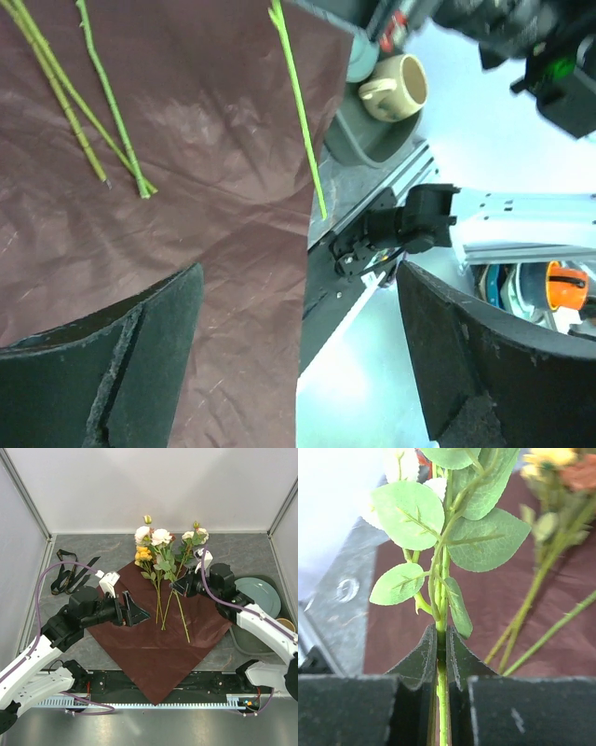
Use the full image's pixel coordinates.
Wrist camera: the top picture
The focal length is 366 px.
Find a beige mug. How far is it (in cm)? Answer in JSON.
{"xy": [402, 86], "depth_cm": 55.7}
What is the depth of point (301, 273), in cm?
44.1
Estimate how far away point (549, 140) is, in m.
0.655
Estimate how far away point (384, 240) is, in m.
0.548
